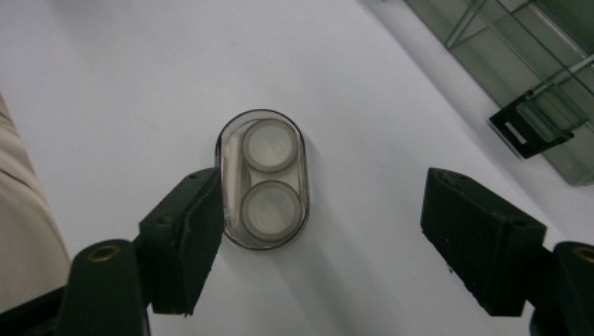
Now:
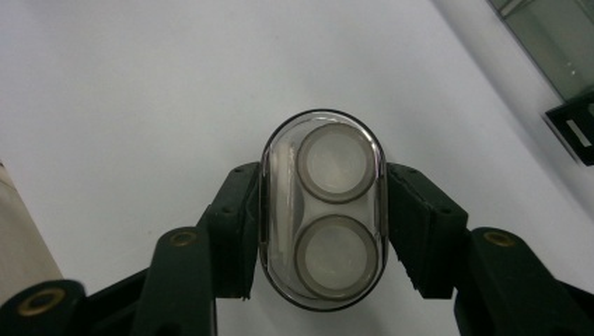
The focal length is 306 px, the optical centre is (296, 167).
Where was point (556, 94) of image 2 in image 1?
[496, 105]
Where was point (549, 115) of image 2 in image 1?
[492, 119]
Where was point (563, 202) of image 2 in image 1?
[512, 190]
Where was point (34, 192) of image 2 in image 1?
[53, 182]
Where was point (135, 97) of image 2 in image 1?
[151, 105]
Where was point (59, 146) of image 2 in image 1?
[81, 143]
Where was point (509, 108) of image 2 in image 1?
[460, 116]
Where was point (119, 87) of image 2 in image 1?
[138, 97]
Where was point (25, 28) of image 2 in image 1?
[66, 52]
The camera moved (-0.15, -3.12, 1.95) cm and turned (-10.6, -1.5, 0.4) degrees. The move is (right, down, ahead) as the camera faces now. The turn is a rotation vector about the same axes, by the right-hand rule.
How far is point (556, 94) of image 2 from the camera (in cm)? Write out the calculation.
In image 1: (496, 105)
Lens distortion: small
Corrected for the turn = (496, 105) rotated by (10.6, 1.5, -0.4) degrees = (519, 40)
Parallax in y = 40 − 94 = -54 px
Pixels from centre = 40 − 167 = -127 px
Depth = (focal length × move down − pixels from centre × move ahead) / parallax = (306 × (-3.12) − (-127) × 1.95) / (-54) = (-954.72 − (-247.65)) / (-54) = -707.07 / (-54) = 13.1 cm
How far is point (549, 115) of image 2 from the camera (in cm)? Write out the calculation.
In image 1: (492, 119)
Lens distortion: small
Corrected for the turn = (492, 119) rotated by (10.6, 1.5, -0.4) degrees = (513, 56)
Parallax in y = 56 − 115 = -59 px
Pixels from centre = 56 − 167 = -111 px
Depth = (focal length × move down − pixels from centre × move ahead) / parallax = (306 × (-3.12) − (-111) × 1.95) / (-59) = (-954.72 − (-216.45)) / (-59) = -738.27 / (-59) = 12.5 cm
